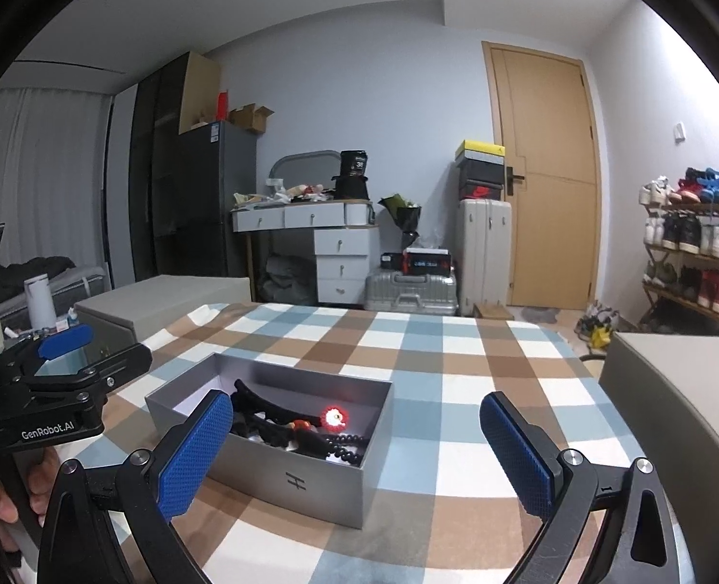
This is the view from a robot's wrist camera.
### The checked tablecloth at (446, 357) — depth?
About 396 millimetres from the camera.

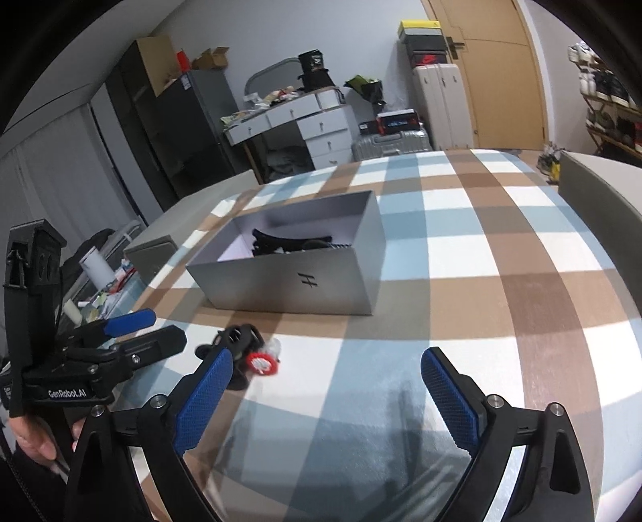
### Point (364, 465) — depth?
About 108 millimetres from the camera.

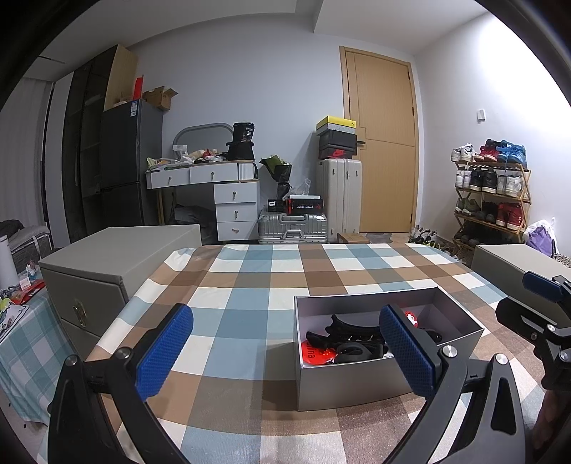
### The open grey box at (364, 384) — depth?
About 138 millimetres from the camera.

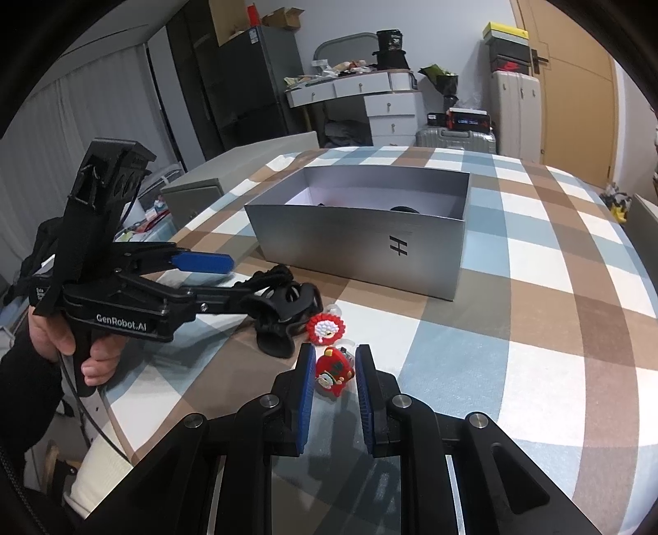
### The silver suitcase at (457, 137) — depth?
About 1091 millimetres from the camera.

